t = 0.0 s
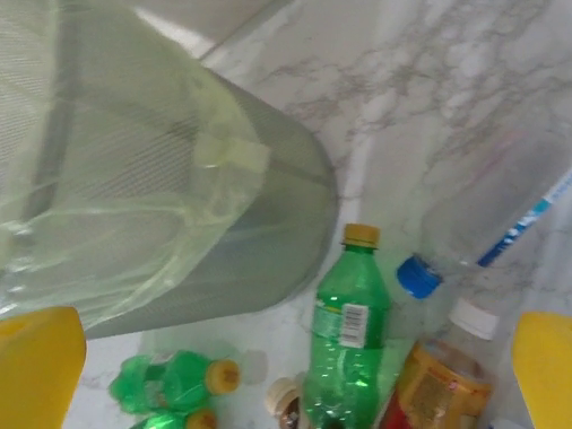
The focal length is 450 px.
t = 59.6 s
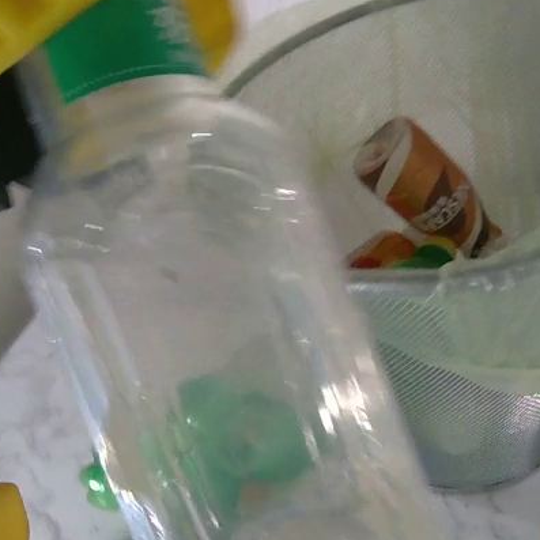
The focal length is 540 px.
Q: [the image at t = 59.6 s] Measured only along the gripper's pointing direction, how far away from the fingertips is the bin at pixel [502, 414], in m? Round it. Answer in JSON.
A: {"answer_m": 0.18}
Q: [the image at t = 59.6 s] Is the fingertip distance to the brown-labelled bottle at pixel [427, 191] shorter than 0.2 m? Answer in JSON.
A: {"answer": false}
